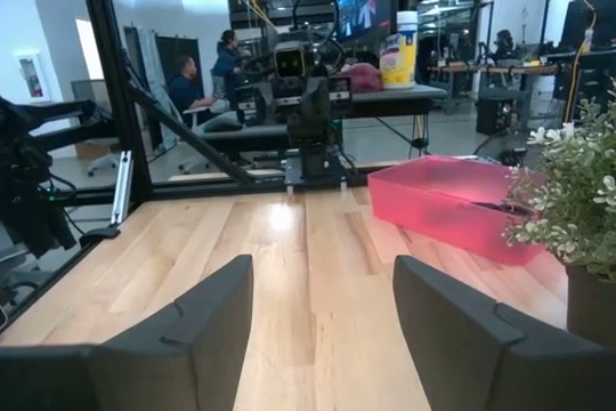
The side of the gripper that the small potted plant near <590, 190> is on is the right.
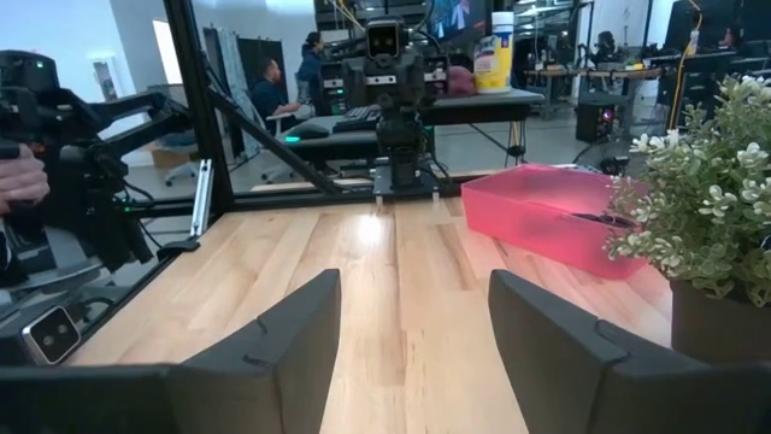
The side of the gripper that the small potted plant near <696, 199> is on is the right.
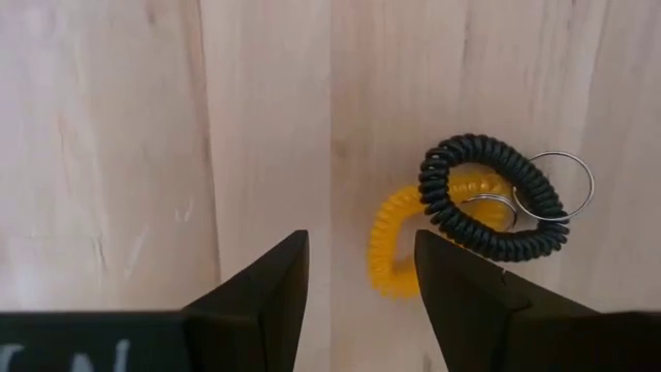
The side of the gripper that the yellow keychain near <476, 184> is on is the right.
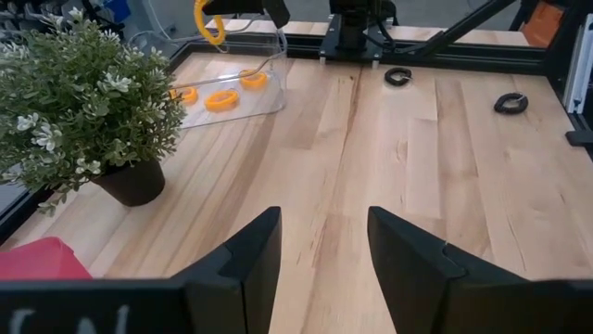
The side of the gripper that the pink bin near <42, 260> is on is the left.
